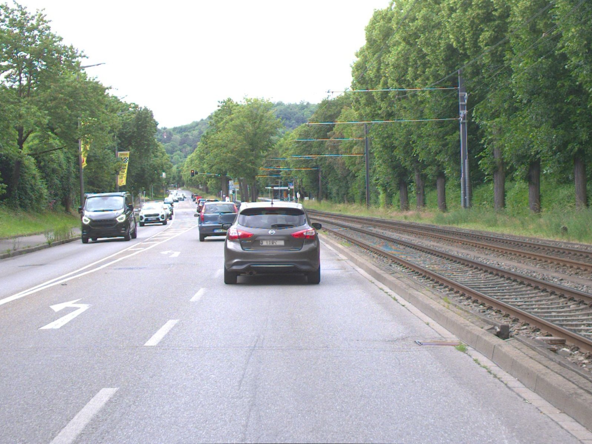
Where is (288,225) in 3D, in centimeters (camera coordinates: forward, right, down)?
(2227, -12, 7)

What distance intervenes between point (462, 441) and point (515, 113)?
51816mm

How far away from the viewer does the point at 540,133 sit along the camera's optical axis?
184ft

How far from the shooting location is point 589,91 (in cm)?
5076

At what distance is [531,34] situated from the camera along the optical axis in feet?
169

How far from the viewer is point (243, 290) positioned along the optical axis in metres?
21.6

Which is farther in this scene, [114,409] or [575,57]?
[575,57]

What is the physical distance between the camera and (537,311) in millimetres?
18962

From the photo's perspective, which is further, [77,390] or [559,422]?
[77,390]

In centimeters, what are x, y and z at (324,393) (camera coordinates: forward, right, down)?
(999, 22, 134)

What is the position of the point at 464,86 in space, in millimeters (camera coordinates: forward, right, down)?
(70720, 9370, -7518)

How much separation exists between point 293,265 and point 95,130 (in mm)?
53069

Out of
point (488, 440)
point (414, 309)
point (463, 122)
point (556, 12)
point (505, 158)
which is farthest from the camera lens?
point (463, 122)

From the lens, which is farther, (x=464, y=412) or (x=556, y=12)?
(x=556, y=12)

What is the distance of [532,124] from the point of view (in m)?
55.8

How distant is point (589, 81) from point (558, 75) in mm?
6725

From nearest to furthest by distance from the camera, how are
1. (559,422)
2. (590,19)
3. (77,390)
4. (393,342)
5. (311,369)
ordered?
1. (559,422)
2. (77,390)
3. (311,369)
4. (393,342)
5. (590,19)

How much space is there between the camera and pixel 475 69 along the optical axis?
2588 inches

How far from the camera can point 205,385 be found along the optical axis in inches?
409

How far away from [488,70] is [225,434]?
59.3 meters

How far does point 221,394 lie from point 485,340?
4.17 m

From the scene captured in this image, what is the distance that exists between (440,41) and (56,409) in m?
59.8

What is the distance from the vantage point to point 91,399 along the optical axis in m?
9.53
